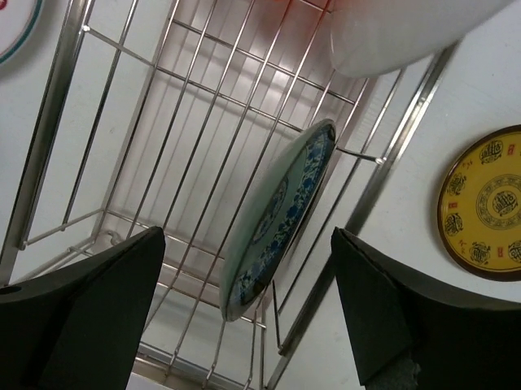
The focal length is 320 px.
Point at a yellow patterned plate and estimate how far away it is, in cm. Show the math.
Pixel: (480, 197)
Edge pixels: (479, 140), (479, 275)
Apparent size = 275 - 140 = 135 px
Real size ≈ 13.1 cm
Distance from the camera = focal length × real size / apparent size = 320 × 13.1 / 135 = 31.1 cm
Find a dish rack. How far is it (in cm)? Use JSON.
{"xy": [174, 99], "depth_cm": 28.9}
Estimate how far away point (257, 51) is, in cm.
27.7
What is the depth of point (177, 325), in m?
0.348
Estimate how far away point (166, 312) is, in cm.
34.5
